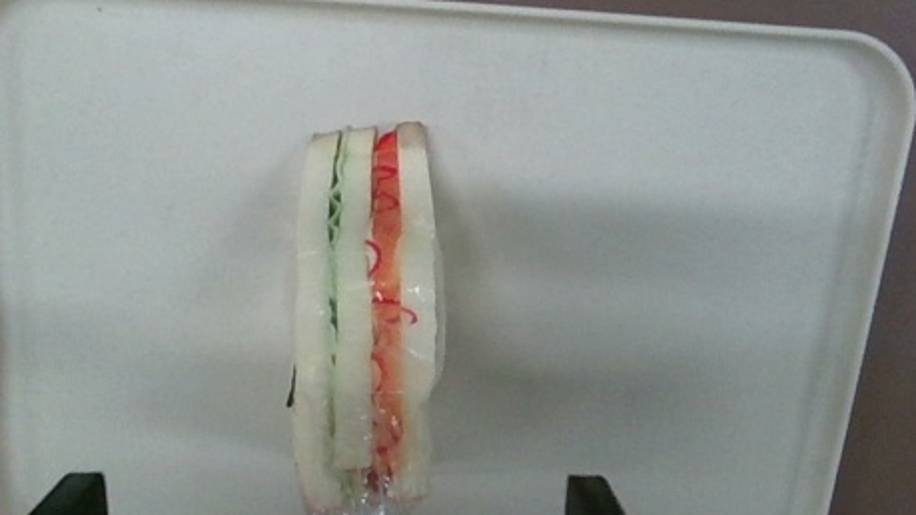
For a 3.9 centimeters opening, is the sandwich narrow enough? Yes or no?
no
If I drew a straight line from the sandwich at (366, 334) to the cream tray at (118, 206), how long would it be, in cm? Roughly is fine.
approximately 13 centimeters
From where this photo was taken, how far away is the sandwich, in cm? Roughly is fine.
approximately 26 centimeters
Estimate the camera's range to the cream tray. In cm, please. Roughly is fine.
approximately 32 centimeters
